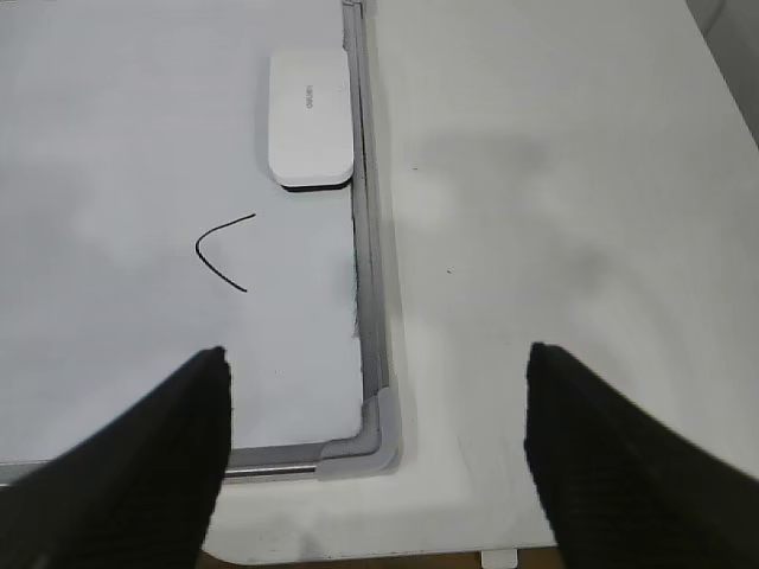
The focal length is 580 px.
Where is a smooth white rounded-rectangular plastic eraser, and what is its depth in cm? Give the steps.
Position in the image: (310, 80)
Edges: (269, 119), (351, 119)
Size in the image = 351 − 269 = 82 px
True size ≈ 6.0 cm
Distance from the camera = focal length × true size / size in the image = 580 × 6.0 / 82 = 42.4 cm
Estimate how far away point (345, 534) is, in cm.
32.9
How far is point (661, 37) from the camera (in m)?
0.53
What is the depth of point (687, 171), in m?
0.46
